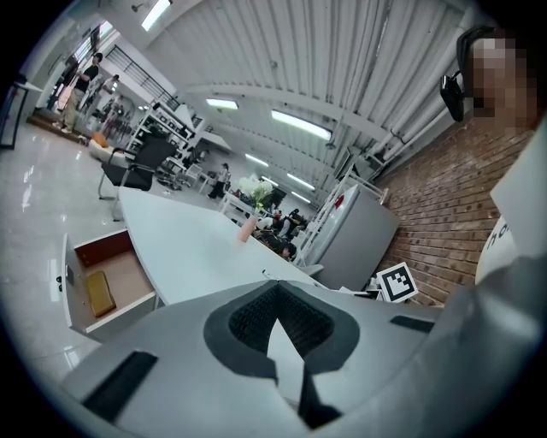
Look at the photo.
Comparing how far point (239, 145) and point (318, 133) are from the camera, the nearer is point (318, 133).
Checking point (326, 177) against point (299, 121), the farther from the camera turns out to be point (326, 177).
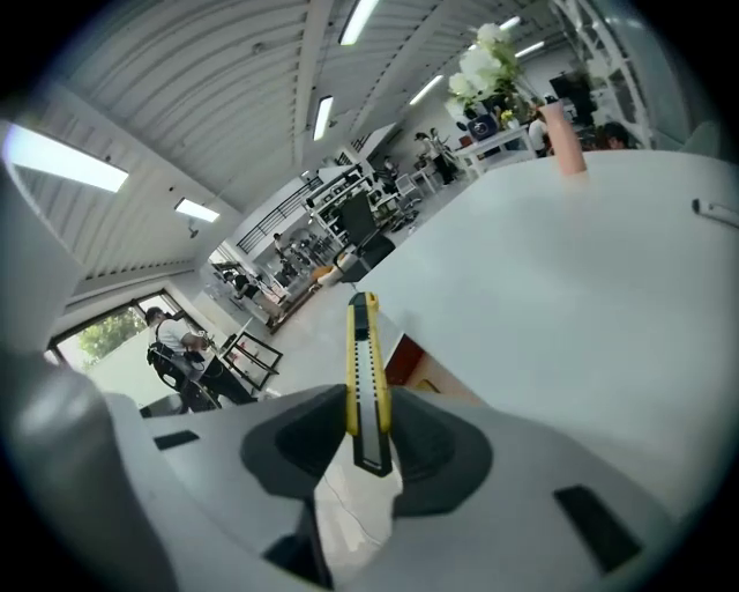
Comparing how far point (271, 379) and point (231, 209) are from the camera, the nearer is point (271, 379).
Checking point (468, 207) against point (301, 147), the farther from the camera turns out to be point (301, 147).
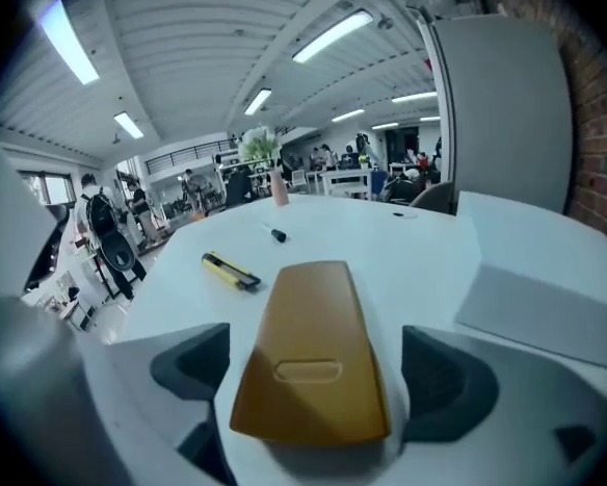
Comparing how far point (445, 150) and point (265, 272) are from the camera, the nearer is point (265, 272).
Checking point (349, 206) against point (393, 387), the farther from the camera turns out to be point (349, 206).
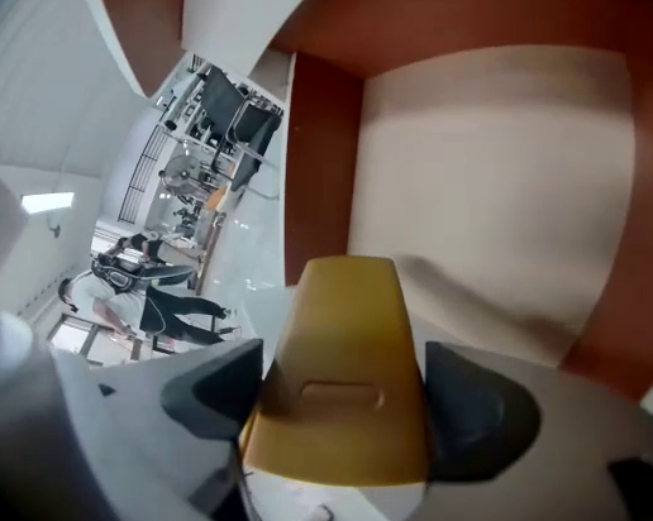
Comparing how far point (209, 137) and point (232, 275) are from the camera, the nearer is point (232, 275).
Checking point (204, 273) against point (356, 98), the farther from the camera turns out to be point (204, 273).
